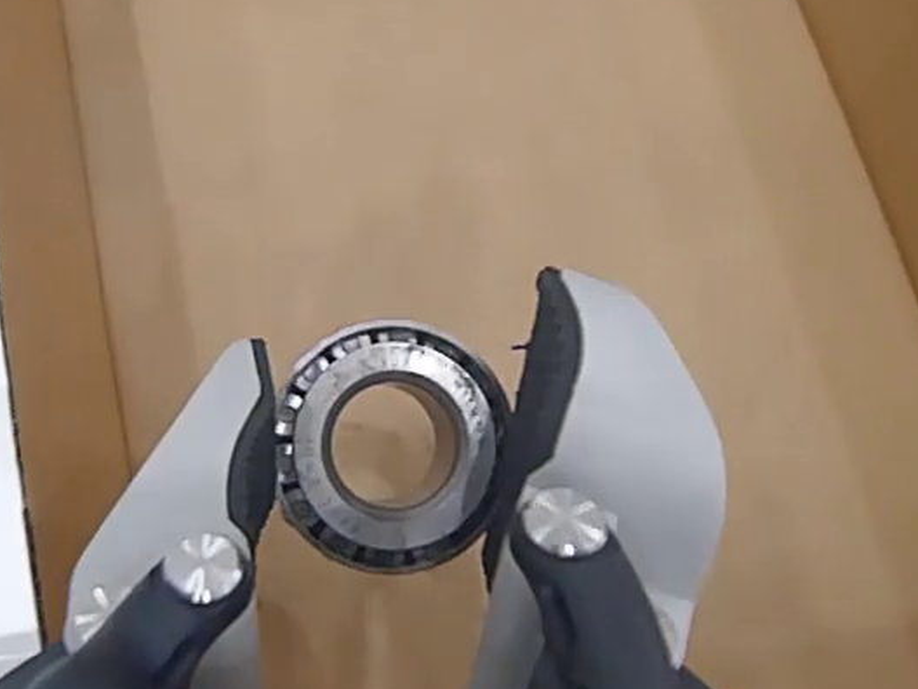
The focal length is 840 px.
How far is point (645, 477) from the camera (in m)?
0.092
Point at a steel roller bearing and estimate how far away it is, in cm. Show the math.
Position in the image: (440, 508)
Edges: (391, 322), (391, 571)
Size in pixels = 571 - 322 = 249 px
Physical size ≈ 3.5 cm
Distance = focal length × physical size / size in pixels = 840 × 3.5 / 249 = 11.8 cm
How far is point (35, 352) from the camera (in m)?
0.152
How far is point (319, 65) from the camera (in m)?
0.220
